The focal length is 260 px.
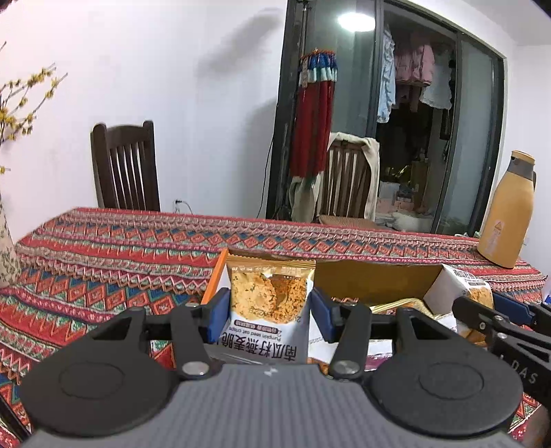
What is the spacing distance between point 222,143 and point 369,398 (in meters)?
1.799

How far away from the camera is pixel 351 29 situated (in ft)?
4.941

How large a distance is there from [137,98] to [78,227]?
2.070ft

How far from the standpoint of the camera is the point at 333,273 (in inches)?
12.75

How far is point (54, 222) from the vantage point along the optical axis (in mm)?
458

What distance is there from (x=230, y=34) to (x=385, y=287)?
183.6cm

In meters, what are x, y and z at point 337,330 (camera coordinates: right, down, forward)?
(0.027, 0.041, 0.098)

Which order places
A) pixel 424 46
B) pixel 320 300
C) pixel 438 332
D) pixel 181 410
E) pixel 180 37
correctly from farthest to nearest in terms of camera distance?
pixel 424 46
pixel 180 37
pixel 320 300
pixel 438 332
pixel 181 410

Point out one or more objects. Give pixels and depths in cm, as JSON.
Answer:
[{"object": "oat crisp snack packet", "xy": [270, 296], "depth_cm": 14.3}, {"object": "box", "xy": [372, 279], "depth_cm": 32.8}, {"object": "red patterned cloth", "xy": [121, 248], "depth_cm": 40.9}]

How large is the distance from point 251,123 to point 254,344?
5.722 feet

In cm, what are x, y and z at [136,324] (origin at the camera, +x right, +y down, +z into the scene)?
(-4.8, 3.3, 7.8)

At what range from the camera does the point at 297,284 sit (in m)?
0.147

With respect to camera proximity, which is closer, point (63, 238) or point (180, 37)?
point (63, 238)

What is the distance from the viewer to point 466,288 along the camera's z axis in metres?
0.265

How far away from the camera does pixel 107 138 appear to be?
0.636 m

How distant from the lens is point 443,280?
31.4 centimetres

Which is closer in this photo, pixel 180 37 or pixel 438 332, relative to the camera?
pixel 438 332

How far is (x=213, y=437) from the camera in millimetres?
36
